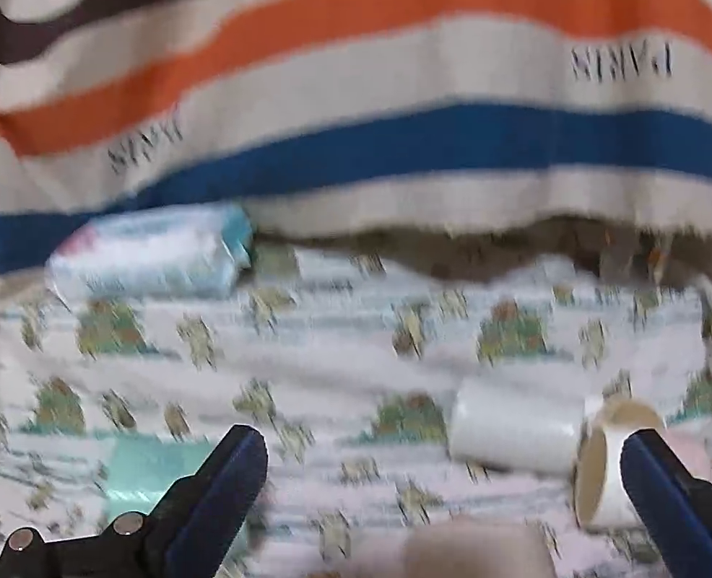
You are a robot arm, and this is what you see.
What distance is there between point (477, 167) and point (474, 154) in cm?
About 1.1 centimetres.
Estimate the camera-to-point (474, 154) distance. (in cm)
About 35.0 centimetres.
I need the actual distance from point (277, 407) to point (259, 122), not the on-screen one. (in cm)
About 27.5 centimetres.
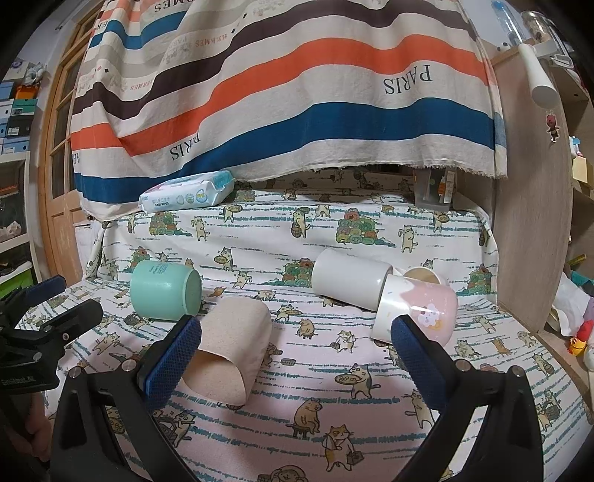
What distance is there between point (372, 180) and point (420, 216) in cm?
About 18.2 centimetres.
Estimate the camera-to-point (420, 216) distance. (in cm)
About 37.2 centimetres.
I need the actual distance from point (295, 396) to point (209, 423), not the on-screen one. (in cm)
About 8.6 centimetres.
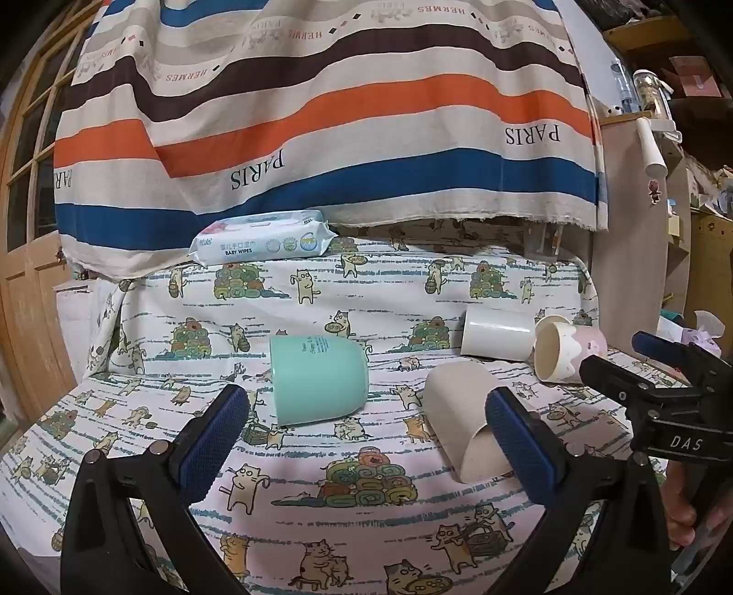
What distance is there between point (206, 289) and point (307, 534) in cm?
About 34.3 centimetres.
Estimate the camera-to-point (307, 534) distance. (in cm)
About 14.2 centimetres.
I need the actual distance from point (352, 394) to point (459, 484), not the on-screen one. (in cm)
About 12.8 centimetres.
